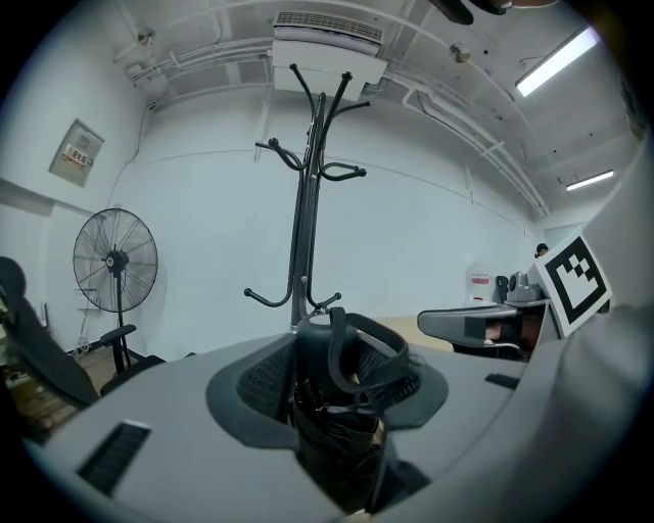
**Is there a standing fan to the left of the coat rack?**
Yes, a black standing fan is to the left of the coat rack.

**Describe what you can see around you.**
You are looking across a grey surface in a white-walled room, with a dark object that has a curved strap in front of you and a tall black coat rack behind it. A large round fan stands on the left near part of a dark chair, and a black-and-white square marker is on the right. Pipes, an air-conditioning unit and bright strip lights are overhead.

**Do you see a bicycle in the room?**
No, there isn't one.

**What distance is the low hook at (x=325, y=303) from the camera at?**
Roughly 0.41 m.

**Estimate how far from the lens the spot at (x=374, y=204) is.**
That's 1.47 m.

